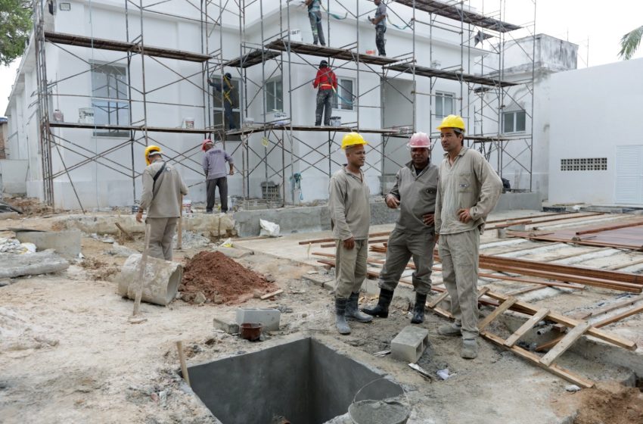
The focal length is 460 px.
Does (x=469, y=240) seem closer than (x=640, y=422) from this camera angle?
No

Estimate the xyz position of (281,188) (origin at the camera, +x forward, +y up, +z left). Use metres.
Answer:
(14.03, 0.72, 1.23)

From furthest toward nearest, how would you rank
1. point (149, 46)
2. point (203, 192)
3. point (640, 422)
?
point (203, 192), point (149, 46), point (640, 422)

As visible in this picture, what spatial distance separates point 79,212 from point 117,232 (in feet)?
5.95

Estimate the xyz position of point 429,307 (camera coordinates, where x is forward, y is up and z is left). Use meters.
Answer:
(5.06, -1.05, -1.18)

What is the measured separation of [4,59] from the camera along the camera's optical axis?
22.8 meters

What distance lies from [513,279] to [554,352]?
2.03 meters

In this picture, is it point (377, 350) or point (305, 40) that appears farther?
point (305, 40)

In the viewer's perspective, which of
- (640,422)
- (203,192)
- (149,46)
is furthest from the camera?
(203,192)

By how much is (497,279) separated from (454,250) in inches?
83.4

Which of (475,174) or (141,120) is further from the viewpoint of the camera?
(141,120)

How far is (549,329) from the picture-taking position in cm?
423

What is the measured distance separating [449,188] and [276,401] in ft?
8.44

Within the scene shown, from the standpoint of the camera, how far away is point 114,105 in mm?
12484

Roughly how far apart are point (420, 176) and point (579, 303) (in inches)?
87.7

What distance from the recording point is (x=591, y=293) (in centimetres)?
534

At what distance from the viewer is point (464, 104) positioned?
18547 mm

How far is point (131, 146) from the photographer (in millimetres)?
12359

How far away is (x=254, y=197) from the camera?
1490cm

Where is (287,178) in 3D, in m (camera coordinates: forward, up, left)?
(13.84, 1.01, 1.03)

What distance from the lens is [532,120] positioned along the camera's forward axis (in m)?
18.6

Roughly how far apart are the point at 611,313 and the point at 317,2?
11.0 meters

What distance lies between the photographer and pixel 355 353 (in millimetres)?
4074
